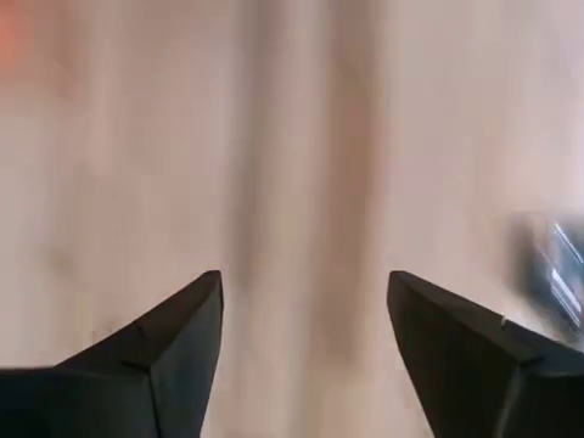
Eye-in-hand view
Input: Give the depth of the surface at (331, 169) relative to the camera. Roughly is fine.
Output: 9 inches
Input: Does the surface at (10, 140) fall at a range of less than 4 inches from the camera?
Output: nope
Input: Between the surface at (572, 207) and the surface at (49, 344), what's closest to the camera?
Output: the surface at (49, 344)
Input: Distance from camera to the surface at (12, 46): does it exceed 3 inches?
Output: yep
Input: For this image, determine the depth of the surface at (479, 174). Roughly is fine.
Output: 10 inches
